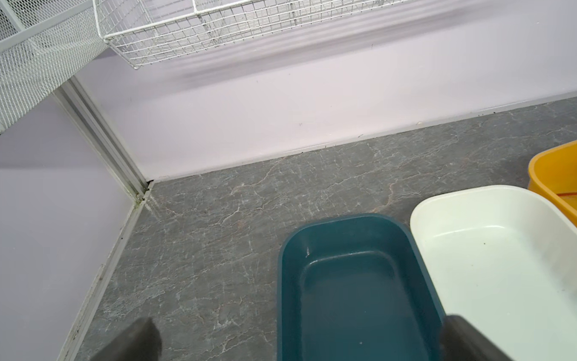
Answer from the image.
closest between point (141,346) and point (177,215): Point (141,346).
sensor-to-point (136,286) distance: 471 mm.
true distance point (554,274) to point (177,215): 577 mm.
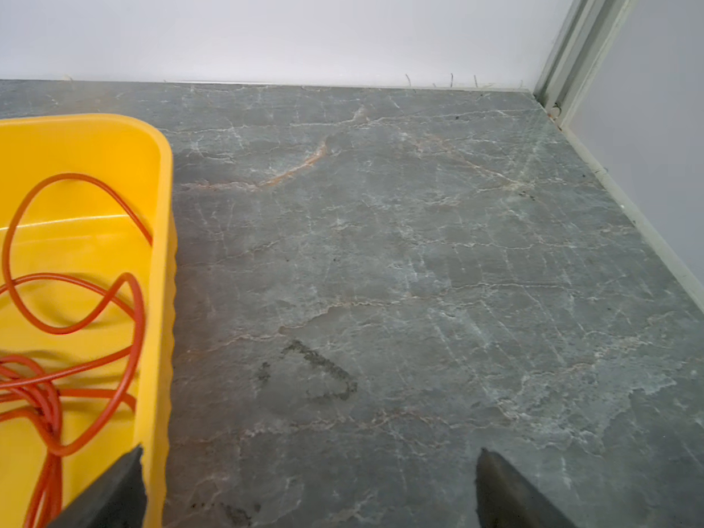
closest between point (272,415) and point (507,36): Point (272,415).
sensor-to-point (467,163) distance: 322 mm.
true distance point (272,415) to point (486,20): 413 mm.
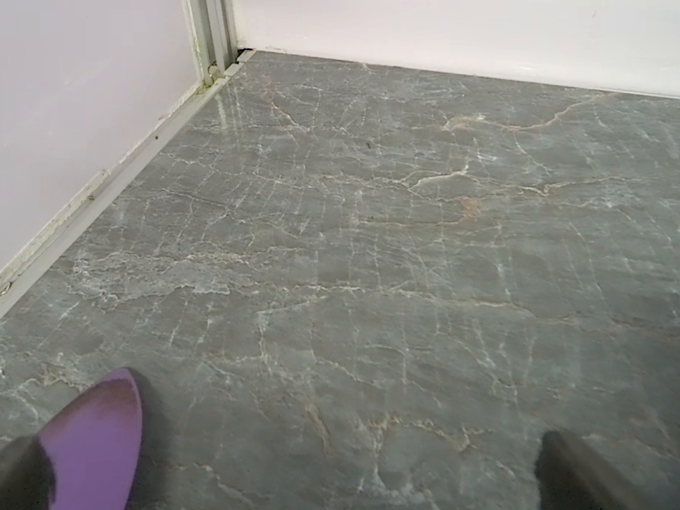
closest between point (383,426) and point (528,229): Point (383,426).
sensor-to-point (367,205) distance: 310 mm.
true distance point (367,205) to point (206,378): 138 mm.
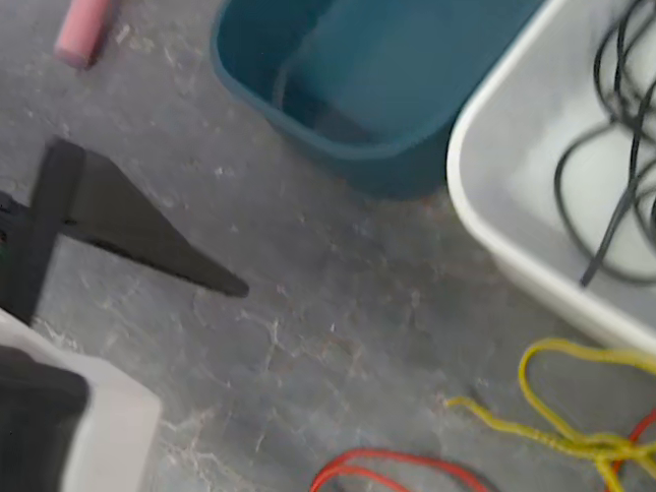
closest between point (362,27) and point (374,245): Point (374,245).
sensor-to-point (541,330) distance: 335 mm.
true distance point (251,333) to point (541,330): 156 mm.
